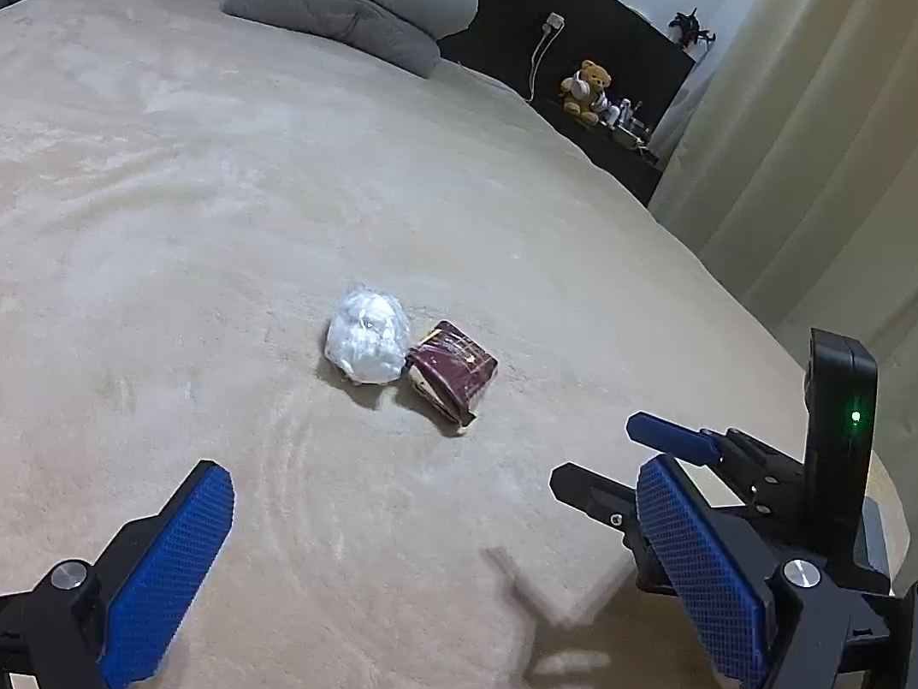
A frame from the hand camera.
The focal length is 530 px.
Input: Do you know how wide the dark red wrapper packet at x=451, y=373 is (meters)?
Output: Approx. 0.05 meters
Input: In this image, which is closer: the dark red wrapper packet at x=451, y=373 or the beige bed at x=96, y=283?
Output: The beige bed
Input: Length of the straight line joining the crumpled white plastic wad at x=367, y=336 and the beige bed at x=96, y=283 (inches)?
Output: Approx. 6 inches
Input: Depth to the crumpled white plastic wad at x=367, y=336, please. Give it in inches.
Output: Approx. 12 inches
